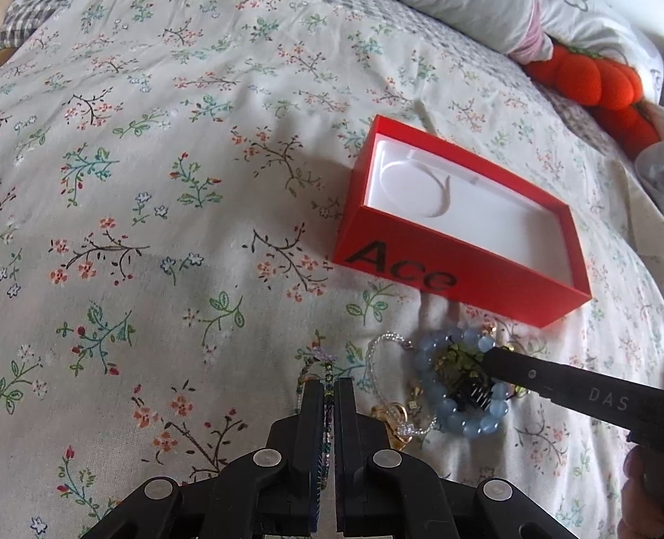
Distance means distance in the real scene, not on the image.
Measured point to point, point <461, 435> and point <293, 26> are 46.1 cm apart.
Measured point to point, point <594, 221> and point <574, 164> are 12.4 cm apart.
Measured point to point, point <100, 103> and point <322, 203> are 21.1 cm apart.
